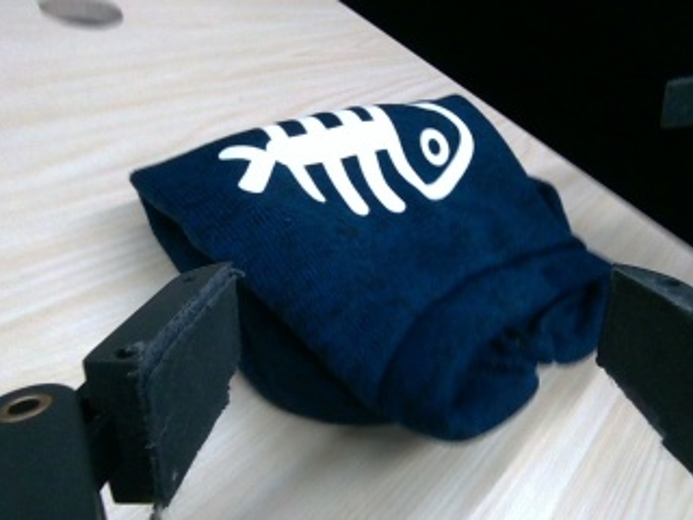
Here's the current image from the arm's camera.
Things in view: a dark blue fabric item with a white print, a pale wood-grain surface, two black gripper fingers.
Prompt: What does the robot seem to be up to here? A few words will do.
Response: Reaching to grasp a piece of fabric

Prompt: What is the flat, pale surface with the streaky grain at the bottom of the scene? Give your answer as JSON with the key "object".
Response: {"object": "wood-grain tabletop"}

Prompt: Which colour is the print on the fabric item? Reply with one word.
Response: White

Prompt: the depth at the cloth near (397, 271)? (Unit: cm) Answer in JSON.
Response: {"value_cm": 17.9}

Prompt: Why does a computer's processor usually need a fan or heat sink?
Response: It gives off heat as it works, and cooling keeps it from slowing down or being damaged.

Prompt: The spot at (295, 486): how much farther than the spot at (423, 421)? (Unit: cm) Answer in JSON.
Response: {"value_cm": 2.5}

Prompt: If I'm looking through this camera, how far away is the spot at (477, 332)? (Unit: cm) Answer in JSON.
Response: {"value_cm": 15.8}

